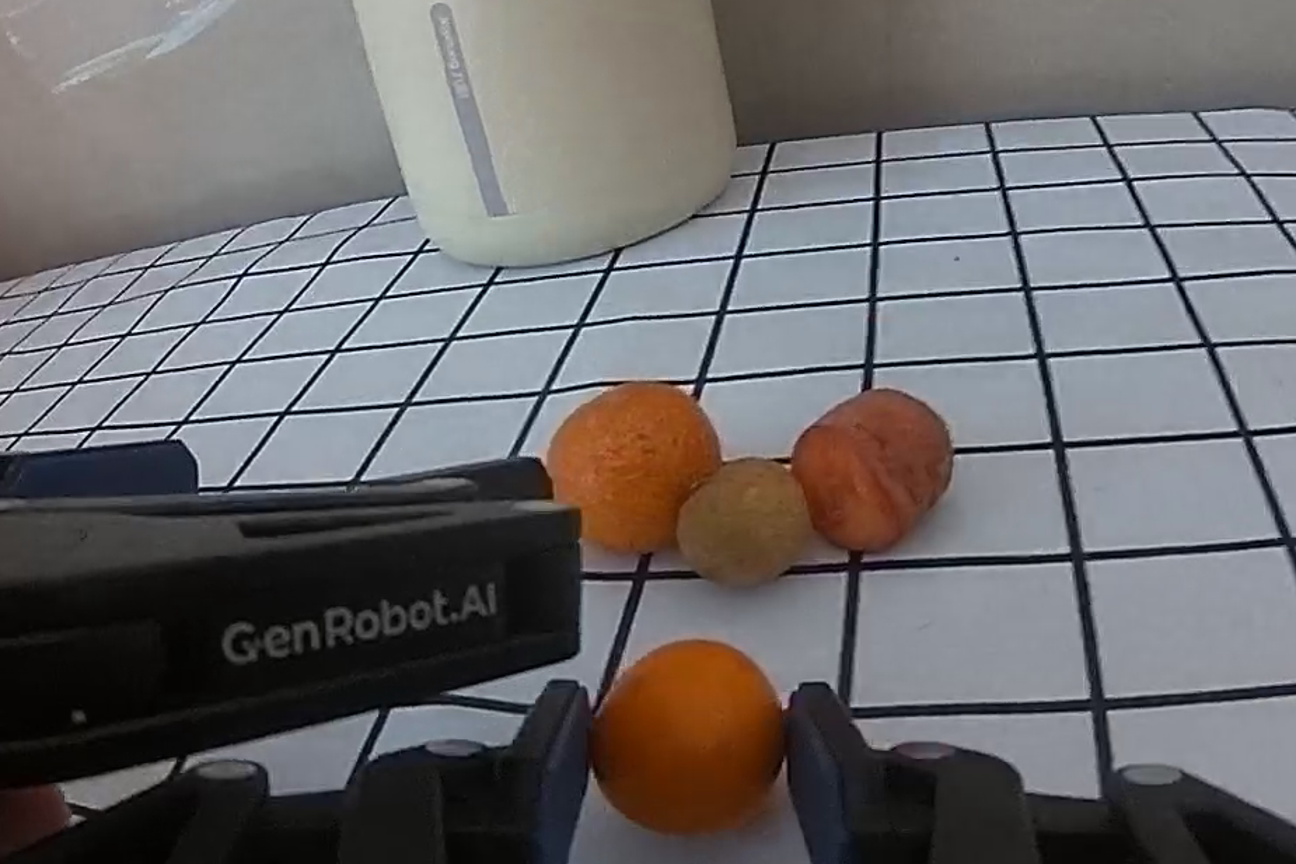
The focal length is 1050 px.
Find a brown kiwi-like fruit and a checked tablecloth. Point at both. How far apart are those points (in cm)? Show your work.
Brown kiwi-like fruit: pixel (744, 517), depth: about 20.7 cm
Checked tablecloth: pixel (1275, 488), depth: about 20.6 cm
Gap in the image plane: about 11.8 cm
Depth gap = 20.7 - 20.6 = 0.1 cm
Total distance = sqrt(gap in the image plane^2 + depth gap^2) = sqrt(11.8^2 + 0.1^2) = 11.8 cm
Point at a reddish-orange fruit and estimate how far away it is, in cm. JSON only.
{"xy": [873, 468], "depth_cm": 20.5}
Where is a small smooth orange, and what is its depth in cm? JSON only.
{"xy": [691, 726], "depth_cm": 13.1}
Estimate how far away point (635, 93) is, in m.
0.347
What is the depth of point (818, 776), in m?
0.108
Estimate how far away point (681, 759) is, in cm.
13.0
